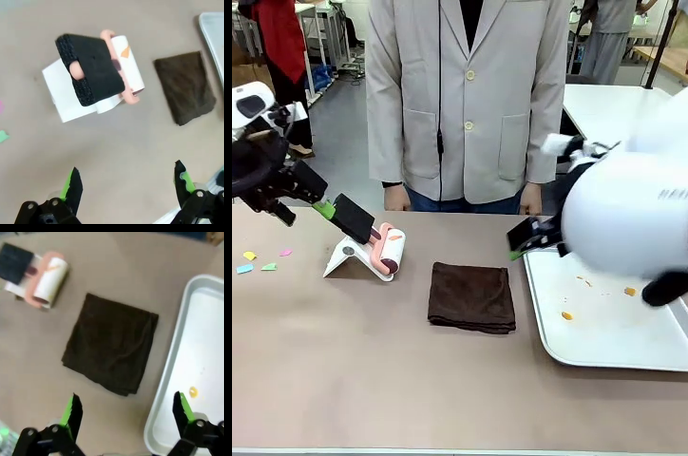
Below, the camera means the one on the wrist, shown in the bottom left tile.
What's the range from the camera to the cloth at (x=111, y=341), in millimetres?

325 millimetres

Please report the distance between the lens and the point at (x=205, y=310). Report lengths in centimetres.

30.2 centimetres

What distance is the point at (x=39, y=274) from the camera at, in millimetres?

343 millimetres

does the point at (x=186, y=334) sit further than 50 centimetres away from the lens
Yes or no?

No

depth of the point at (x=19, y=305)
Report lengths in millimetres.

415 millimetres

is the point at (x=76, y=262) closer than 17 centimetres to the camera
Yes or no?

No

